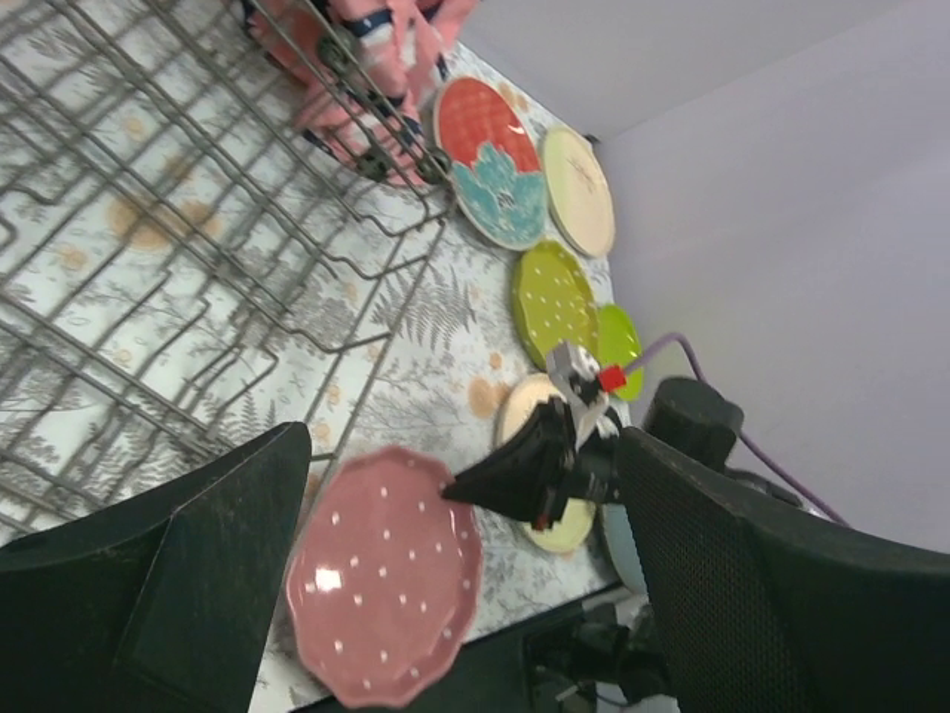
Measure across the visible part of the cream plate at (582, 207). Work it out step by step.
True span ≈ 20.8 cm
Opposite edges: (566, 128), (591, 255)
Span in the image = √((591 - 566)² + (255 - 128)²) = 129 px
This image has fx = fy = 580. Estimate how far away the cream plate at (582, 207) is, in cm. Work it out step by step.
Distance = focal length · true span / span in the image = 580 · 20.8 / 129 = 93.5 cm
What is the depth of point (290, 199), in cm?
48.7
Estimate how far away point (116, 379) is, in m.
0.36
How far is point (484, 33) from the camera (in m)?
0.75
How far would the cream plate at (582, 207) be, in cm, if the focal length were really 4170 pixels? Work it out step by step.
Distance = focal length · true span / span in the image = 4170 · 20.8 / 129 = 672.4 cm
